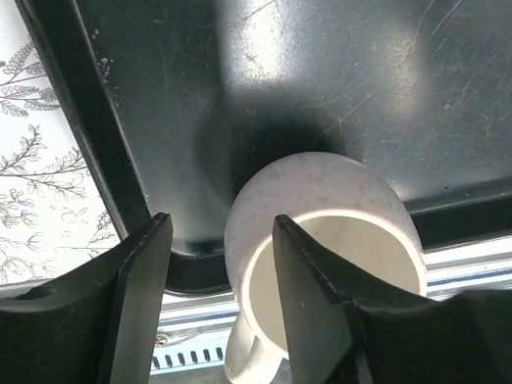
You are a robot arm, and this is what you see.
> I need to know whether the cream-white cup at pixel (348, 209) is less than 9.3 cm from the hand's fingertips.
Yes.
